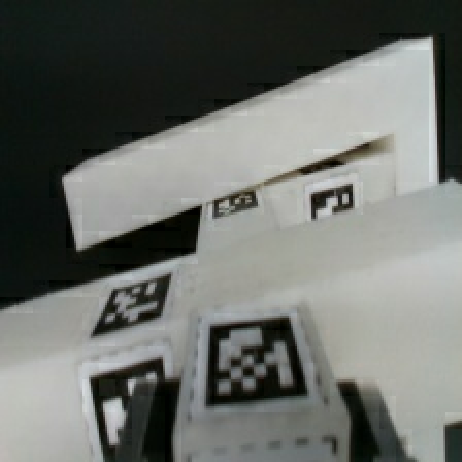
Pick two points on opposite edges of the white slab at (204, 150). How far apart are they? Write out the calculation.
True size ≈ 17.1 cm
Edge pixels: (66, 175), (434, 111)
Size in the image = sqrt((434 - 66)^2 + (175 - 111)^2) = 374 px
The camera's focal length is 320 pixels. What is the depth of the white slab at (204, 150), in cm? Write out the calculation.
Depth = focal length * true size / size in the image = 320 * 17.1 / 374 = 14.6 cm
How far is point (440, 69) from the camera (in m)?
0.176
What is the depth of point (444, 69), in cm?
17.6
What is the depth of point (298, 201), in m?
0.156
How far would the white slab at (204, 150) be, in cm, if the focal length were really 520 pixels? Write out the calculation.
Depth = focal length * true size / size in the image = 520 * 17.1 / 374 = 23.8 cm
